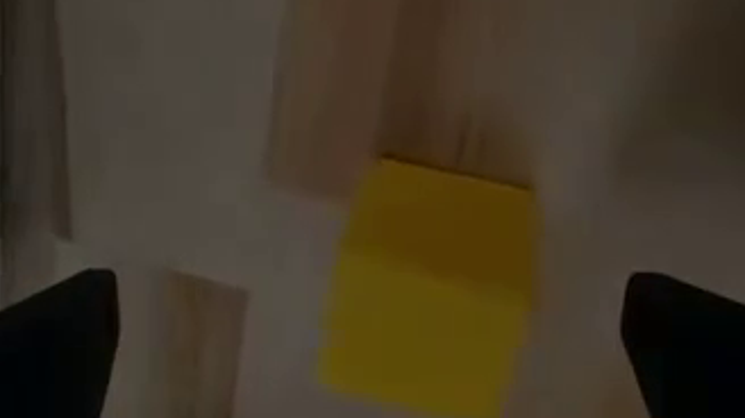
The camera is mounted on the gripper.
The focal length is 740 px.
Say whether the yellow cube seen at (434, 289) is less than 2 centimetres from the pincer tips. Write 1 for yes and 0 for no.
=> 1
